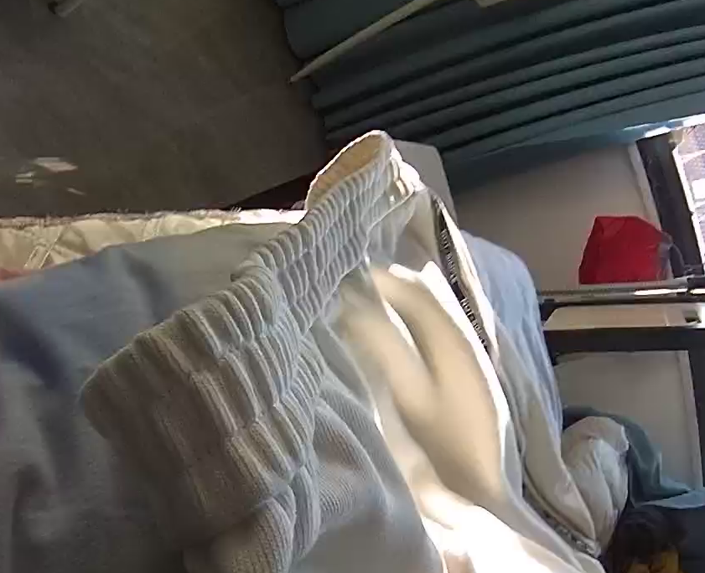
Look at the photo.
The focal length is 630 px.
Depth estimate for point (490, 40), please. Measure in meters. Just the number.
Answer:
1.642
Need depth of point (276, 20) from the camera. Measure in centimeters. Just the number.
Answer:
186.4
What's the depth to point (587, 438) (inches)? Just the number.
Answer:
52.8
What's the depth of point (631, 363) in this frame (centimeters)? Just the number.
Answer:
161.8
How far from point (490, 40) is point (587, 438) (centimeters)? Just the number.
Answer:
107.6
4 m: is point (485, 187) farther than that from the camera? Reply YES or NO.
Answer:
NO
